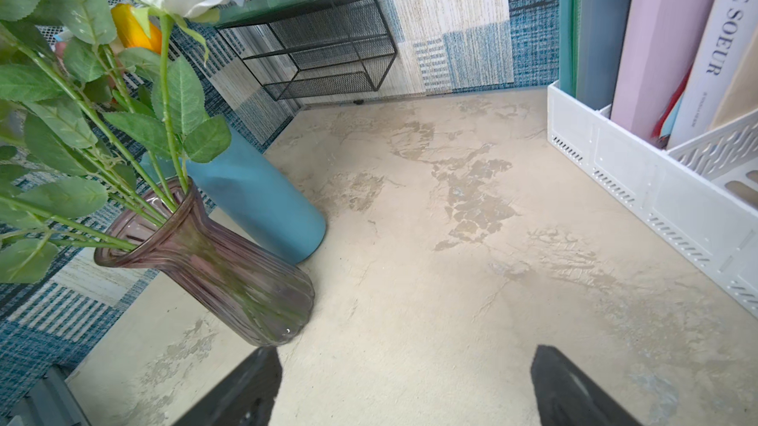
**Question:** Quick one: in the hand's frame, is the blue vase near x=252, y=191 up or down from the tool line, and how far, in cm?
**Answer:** down: 7.1 centimetres

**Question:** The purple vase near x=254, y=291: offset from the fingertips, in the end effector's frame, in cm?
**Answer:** left: 17.8 centimetres, down: 15.1 centimetres, forward: 19.3 centimetres

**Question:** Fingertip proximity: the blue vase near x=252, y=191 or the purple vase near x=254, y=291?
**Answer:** the purple vase

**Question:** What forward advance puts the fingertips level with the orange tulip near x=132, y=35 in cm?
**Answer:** about 23.7 centimetres

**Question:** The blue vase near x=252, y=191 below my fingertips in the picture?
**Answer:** no

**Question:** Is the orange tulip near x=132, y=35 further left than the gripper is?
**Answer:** yes

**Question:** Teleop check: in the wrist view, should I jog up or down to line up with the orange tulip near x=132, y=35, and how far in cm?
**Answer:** up: 9.7 centimetres

